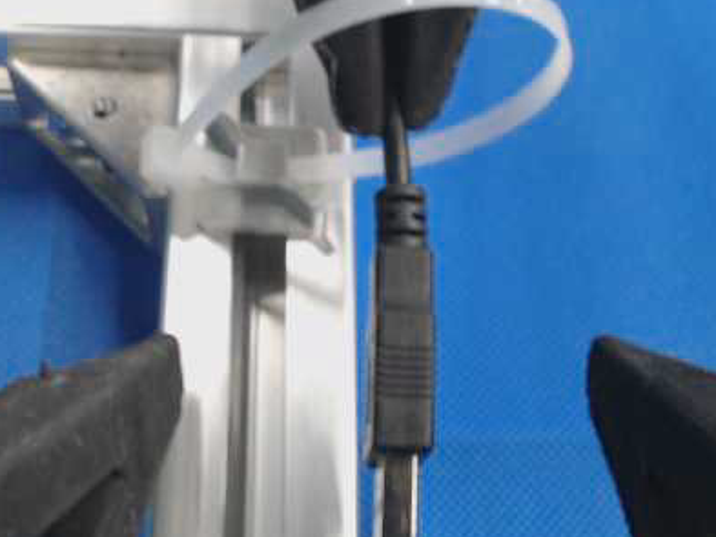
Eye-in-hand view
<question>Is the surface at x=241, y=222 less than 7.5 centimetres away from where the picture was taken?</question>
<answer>No.</answer>
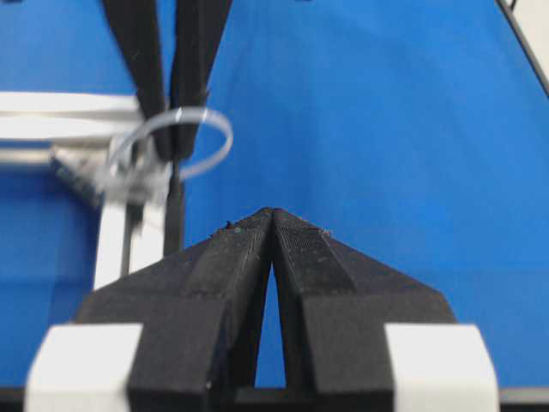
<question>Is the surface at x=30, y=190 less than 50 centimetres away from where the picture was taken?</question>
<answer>Yes.</answer>
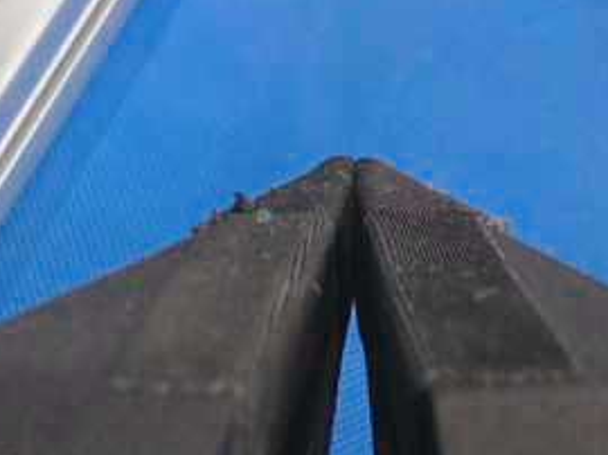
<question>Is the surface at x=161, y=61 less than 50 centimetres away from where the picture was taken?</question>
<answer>Yes.</answer>
